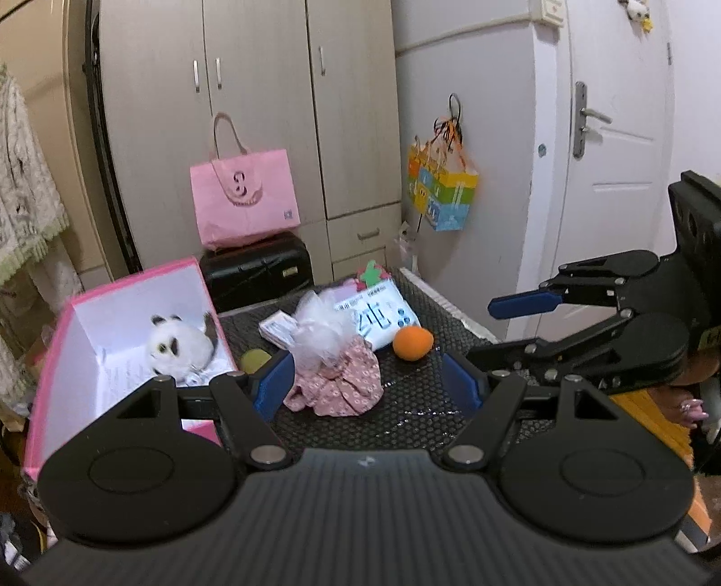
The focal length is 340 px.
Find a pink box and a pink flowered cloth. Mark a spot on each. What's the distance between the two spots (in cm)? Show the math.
Pink box: at (96, 363), depth ≈ 35.5 cm
Pink flowered cloth: at (346, 389), depth ≈ 32.3 cm
Offset across the image ≈ 36.3 cm
Depth offset = 35.5 − 32.3 = 3.2 cm
Total distance = √(offset across the image² + depth offset²) = √(36.3² + 3.2²) = 36.4 cm
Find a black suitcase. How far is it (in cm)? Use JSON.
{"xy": [269, 269], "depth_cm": 97.6}
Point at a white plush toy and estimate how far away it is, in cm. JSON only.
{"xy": [179, 350], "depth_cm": 33.4}
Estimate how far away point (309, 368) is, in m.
0.324
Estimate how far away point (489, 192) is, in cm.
92.1
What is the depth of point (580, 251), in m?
0.946
